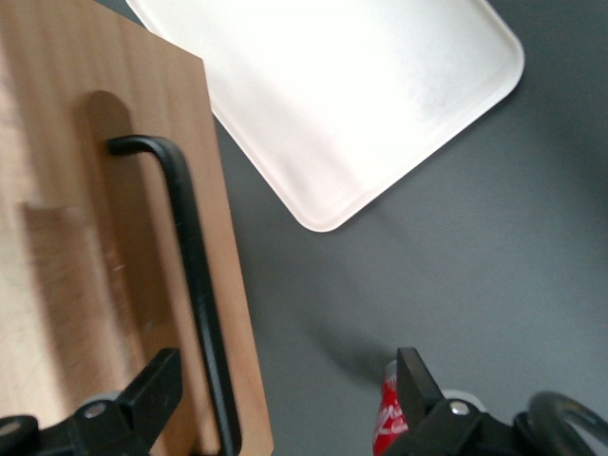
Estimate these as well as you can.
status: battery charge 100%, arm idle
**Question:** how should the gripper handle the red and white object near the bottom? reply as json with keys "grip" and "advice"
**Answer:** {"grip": "gentle", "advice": "close slowly around its sides and avoid squeezing hard"}

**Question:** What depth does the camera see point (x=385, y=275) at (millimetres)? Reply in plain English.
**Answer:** Close to 401 mm.

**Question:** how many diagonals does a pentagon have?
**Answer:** five diagonals

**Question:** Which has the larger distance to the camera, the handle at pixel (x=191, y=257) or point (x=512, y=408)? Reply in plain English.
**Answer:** Point (x=512, y=408), it's more distant.

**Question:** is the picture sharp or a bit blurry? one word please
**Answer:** blurry

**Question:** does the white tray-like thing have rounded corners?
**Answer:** yes, they're rounded

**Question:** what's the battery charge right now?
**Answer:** it's at 100%

